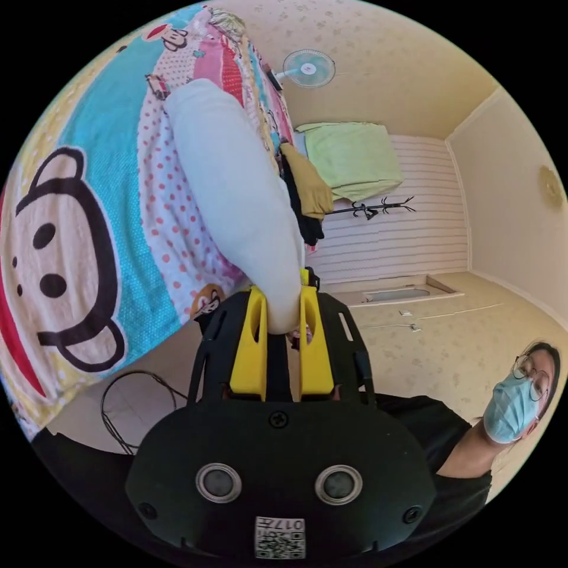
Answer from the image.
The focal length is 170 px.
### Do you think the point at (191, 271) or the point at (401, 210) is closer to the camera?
the point at (191, 271)

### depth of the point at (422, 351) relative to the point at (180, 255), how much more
approximately 22.8 in

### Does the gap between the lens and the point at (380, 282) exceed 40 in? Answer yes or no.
yes

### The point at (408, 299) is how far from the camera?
approximately 53.4 in

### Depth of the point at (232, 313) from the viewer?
approximately 3.7 in

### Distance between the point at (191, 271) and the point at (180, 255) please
approximately 0.8 in

